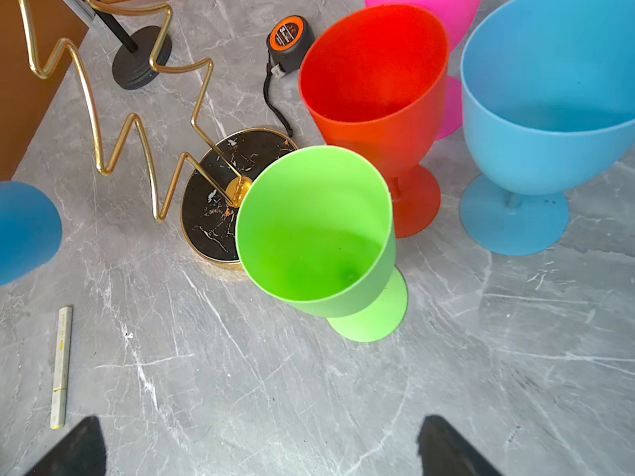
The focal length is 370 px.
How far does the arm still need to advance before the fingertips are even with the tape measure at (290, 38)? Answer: ~421 mm
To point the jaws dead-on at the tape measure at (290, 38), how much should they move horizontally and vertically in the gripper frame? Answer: Right: 29 mm / up: 78 mm
